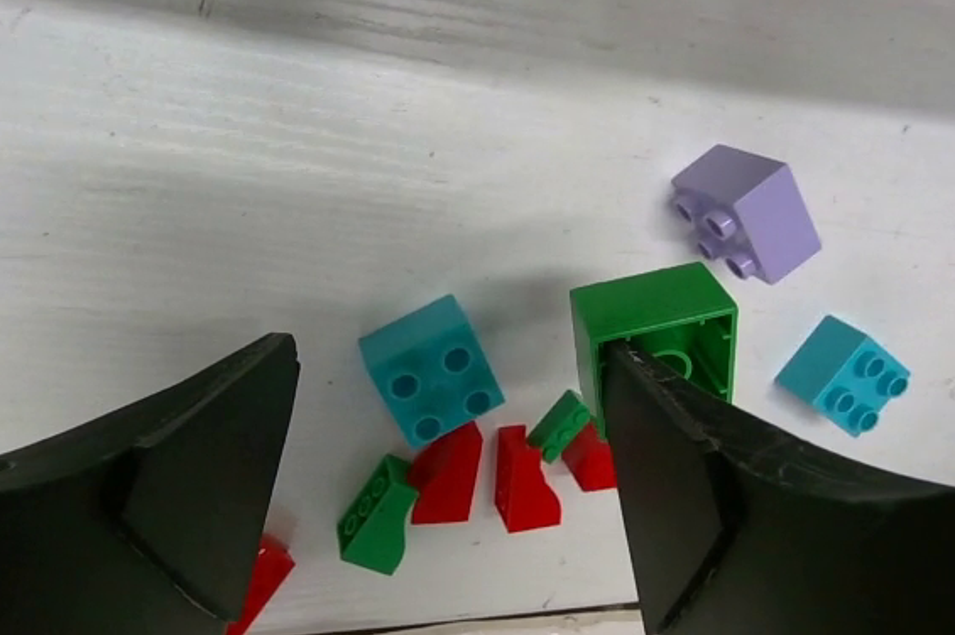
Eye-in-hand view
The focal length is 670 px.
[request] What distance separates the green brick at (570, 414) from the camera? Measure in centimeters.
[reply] I'd say 22 centimeters.
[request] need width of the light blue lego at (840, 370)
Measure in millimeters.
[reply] About 37 millimeters.
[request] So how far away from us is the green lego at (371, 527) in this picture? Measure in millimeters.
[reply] Estimated at 205 millimeters.
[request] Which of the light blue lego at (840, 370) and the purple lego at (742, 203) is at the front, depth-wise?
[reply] The purple lego is nearer the lens.
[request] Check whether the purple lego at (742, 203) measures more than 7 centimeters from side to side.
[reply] No.
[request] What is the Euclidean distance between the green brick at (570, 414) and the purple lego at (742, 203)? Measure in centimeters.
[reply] Somewhere around 9 centimeters.
